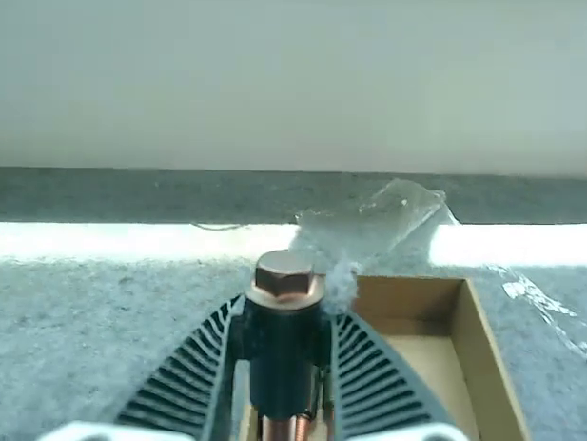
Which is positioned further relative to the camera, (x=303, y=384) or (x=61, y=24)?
(x=61, y=24)

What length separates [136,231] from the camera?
1.375ft

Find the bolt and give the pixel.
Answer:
(288, 277)

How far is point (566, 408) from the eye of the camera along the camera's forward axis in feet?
0.94

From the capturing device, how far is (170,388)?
0.287 feet

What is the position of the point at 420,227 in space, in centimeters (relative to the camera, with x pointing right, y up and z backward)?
(12.9, -0.7, -43.0)

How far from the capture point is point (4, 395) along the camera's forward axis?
0.29 meters

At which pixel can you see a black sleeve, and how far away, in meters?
(279, 366), 0.117 meters

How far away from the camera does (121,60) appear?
435 millimetres

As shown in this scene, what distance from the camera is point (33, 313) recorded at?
0.34 meters

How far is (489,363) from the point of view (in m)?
0.27

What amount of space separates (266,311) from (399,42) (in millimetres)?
389

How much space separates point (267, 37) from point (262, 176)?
0.497 feet

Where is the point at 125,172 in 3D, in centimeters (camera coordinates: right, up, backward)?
(-19.3, 5.5, -50.1)

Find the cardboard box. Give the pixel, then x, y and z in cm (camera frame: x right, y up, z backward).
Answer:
(488, 349), at (12.3, -8.1, -26.7)

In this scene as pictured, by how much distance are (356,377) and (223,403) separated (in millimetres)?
28

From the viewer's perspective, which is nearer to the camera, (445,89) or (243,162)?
(445,89)

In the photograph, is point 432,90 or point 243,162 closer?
point 432,90

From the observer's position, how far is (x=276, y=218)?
441 mm

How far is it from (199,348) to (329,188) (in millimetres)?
396
